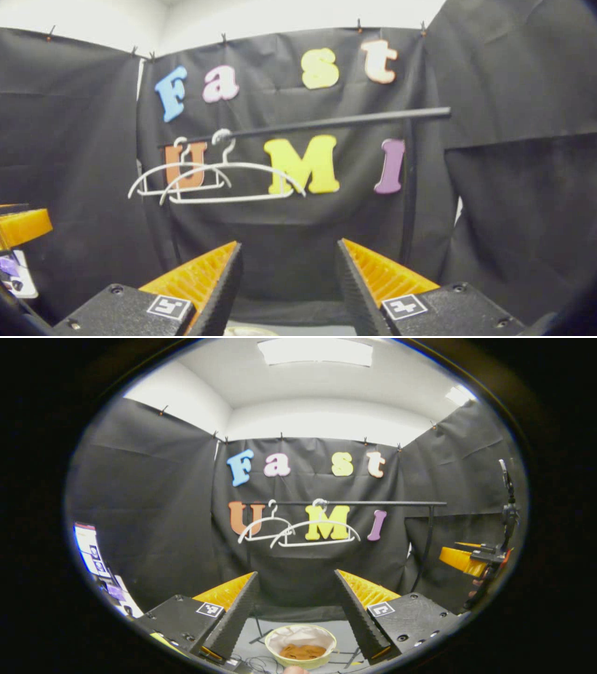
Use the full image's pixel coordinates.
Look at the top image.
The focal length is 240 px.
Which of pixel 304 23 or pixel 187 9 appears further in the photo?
pixel 187 9

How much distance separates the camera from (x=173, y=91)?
3.629ft

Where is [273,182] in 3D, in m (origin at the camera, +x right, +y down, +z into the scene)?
(-0.117, 0.075, 1.074)

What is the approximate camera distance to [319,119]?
1051 millimetres

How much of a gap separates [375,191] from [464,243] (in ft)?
1.83

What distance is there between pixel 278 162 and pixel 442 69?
0.98 metres

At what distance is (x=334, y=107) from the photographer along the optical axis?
1043 mm

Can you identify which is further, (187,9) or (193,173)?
(187,9)

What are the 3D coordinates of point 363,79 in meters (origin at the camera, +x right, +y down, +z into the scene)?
(0.318, -0.481, 1.019)

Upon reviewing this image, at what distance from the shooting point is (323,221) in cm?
106.0

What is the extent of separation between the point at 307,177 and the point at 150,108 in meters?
1.00

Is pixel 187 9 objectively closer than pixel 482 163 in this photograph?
No

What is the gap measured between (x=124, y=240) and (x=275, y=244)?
2.746 ft

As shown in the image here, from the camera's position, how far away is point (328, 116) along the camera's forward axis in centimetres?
104.7

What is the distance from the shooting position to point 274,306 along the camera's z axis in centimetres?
115.3

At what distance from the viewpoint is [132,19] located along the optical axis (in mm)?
1221

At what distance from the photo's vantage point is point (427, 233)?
0.96 m
